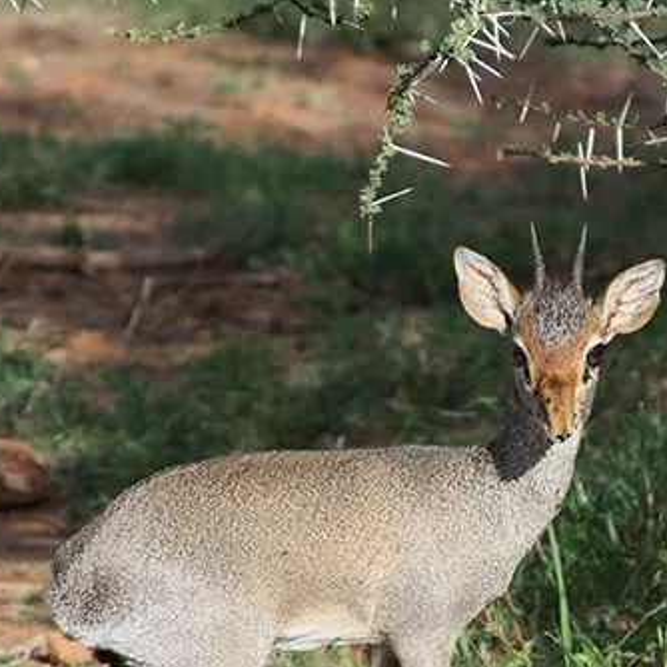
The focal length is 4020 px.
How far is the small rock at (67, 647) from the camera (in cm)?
1045.3
